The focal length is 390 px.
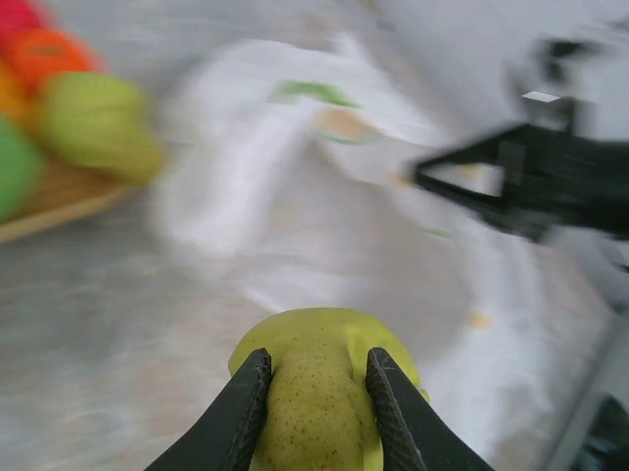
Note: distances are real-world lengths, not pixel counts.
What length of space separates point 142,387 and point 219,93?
0.30 m

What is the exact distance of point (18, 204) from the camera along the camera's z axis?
24.0cm

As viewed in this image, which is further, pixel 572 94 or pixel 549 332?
pixel 549 332

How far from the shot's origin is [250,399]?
0.07 meters

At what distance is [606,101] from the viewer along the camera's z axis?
522mm

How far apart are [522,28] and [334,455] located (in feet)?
2.22

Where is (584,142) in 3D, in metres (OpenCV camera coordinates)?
(0.161, -0.056, 0.226)

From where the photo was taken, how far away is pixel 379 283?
15.28 inches

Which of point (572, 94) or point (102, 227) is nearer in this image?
point (572, 94)

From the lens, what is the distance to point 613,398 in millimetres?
444

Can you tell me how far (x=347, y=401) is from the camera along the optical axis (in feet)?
0.26

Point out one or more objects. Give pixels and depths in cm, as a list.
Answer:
- wooden plate (54,215): 26.1 cm
- yellow-green pear (319,402): 7.8 cm

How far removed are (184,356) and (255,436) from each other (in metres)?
0.22

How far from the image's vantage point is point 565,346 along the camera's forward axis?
1.531 ft

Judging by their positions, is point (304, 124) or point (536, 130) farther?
point (304, 124)

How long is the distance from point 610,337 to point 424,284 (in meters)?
0.31

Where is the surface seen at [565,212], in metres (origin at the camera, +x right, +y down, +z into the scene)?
(0.151, -0.015, 0.228)

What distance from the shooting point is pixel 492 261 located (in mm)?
483
